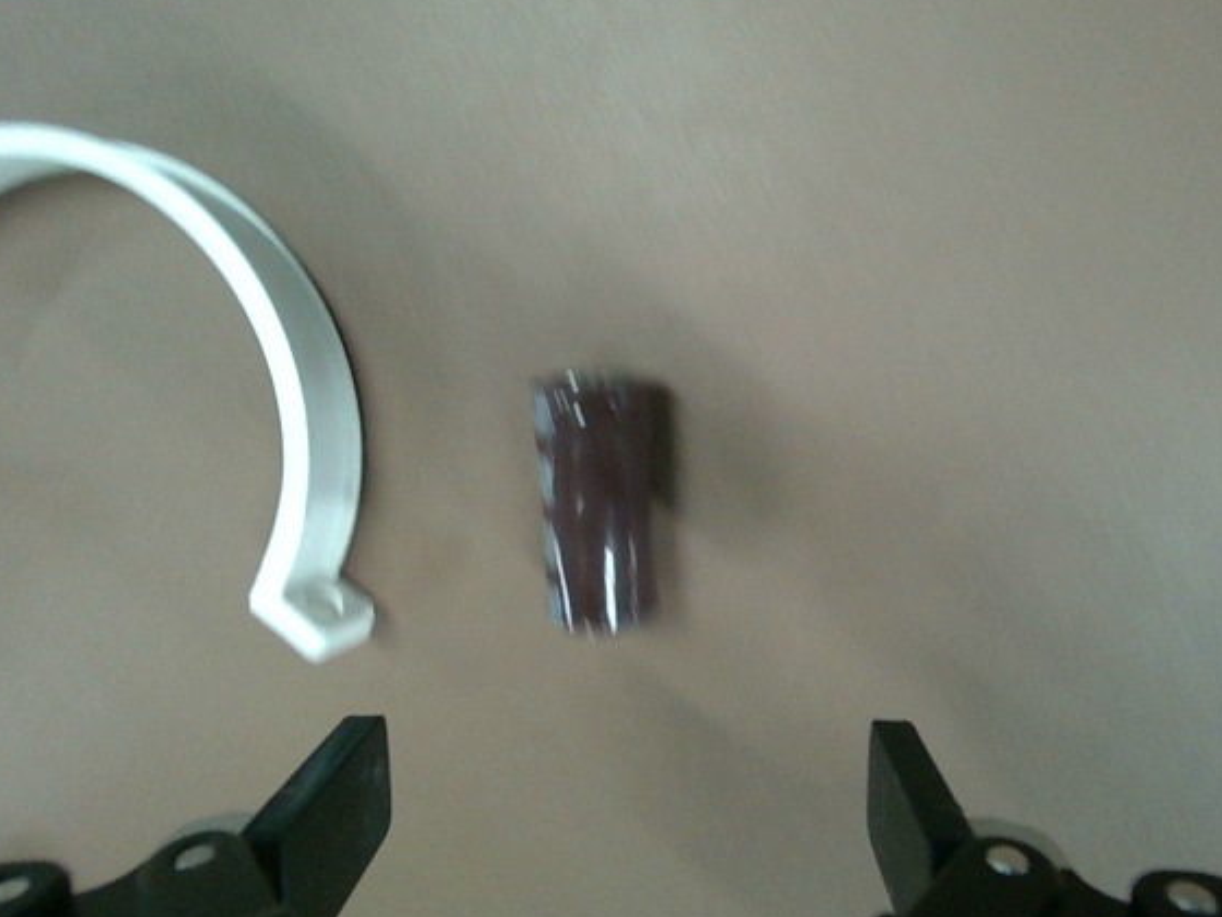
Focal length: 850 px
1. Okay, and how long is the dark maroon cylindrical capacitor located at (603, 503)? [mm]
64
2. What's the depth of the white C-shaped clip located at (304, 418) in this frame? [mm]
215
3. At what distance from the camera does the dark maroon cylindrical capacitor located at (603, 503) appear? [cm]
20.3
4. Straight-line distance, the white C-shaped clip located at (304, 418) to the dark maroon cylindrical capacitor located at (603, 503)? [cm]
8.1
